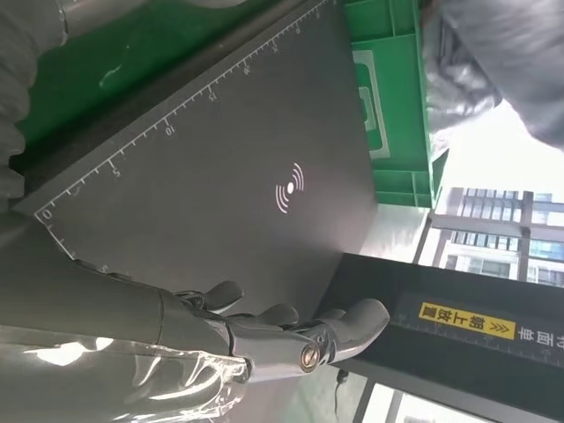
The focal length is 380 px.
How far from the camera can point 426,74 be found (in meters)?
0.48

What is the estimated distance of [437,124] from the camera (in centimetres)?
52.0

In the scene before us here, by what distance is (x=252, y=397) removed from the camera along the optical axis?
1.147 ft

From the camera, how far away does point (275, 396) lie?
0.39 meters

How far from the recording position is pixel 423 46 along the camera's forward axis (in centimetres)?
45.7
